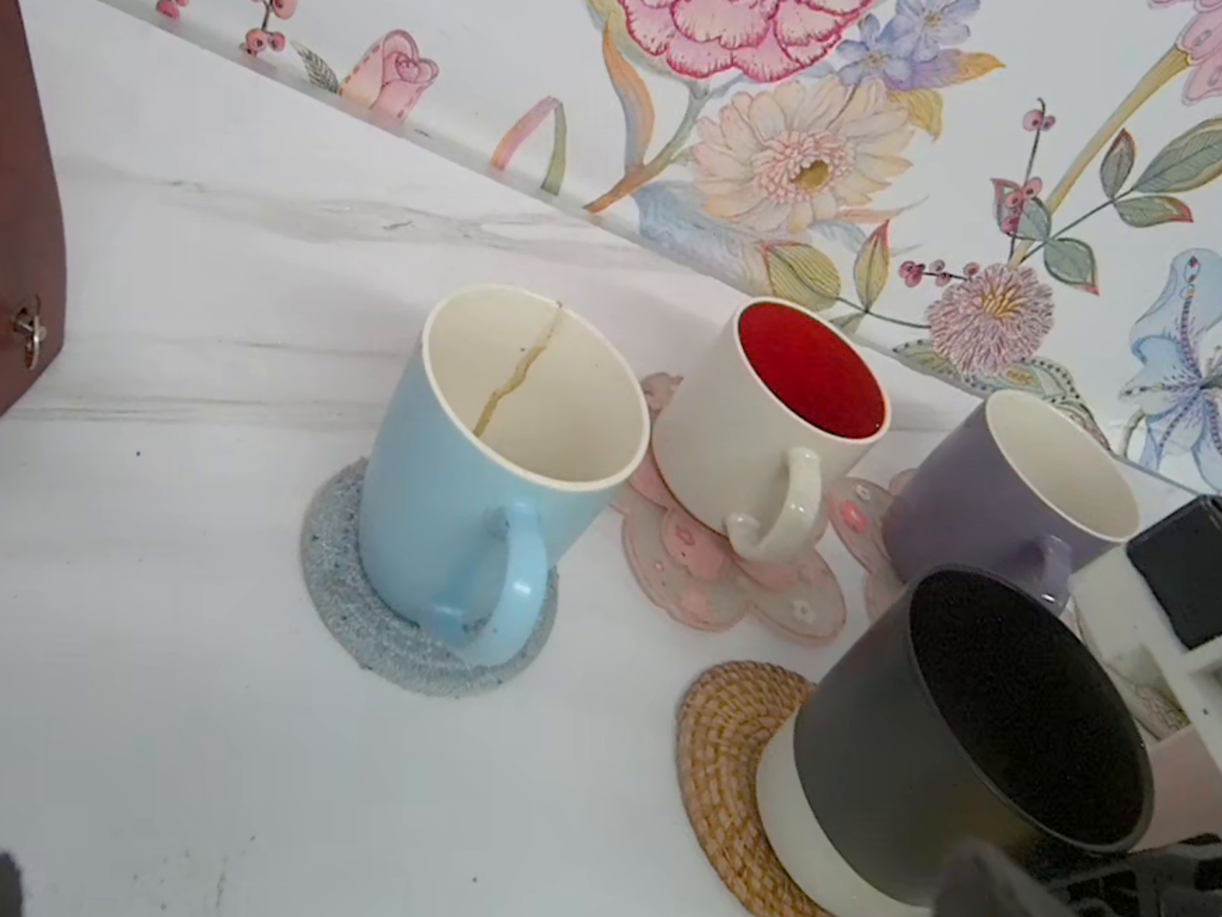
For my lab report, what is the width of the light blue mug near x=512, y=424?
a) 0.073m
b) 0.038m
a

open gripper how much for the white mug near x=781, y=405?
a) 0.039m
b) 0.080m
b

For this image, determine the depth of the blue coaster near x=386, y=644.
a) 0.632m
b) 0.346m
b

